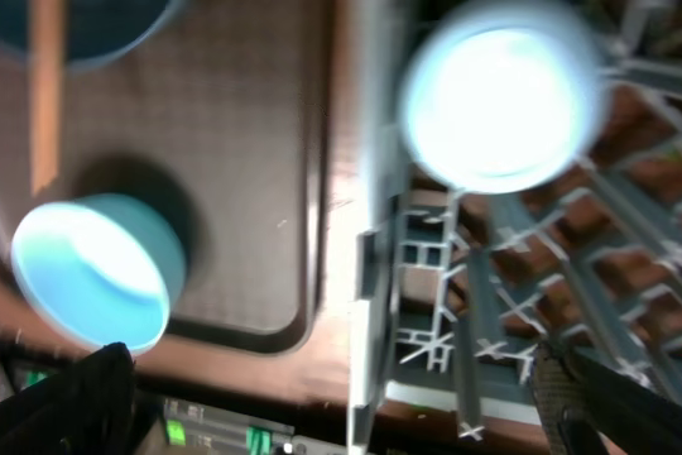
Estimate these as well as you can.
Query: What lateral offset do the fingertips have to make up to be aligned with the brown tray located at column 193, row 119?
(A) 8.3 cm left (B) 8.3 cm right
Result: (A)
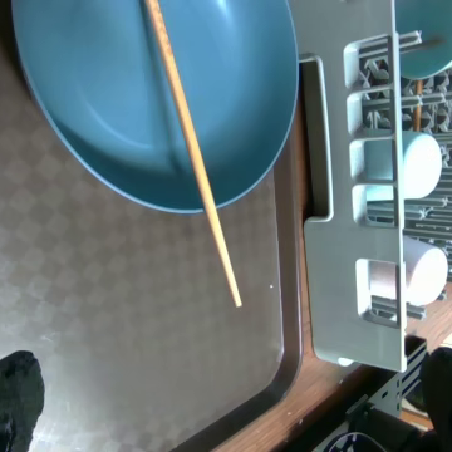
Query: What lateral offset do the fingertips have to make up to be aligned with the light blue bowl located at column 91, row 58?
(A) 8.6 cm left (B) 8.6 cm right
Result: (A)
